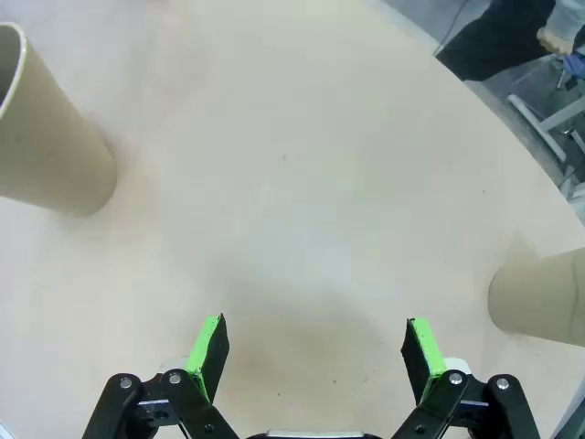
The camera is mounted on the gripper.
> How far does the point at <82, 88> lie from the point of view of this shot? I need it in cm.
25.6 centimeters
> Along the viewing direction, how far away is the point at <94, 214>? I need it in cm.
24.4 centimeters
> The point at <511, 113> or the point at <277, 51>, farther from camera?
the point at <511, 113>
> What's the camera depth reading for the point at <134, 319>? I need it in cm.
23.8 centimeters
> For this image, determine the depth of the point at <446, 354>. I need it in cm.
26.4 centimeters
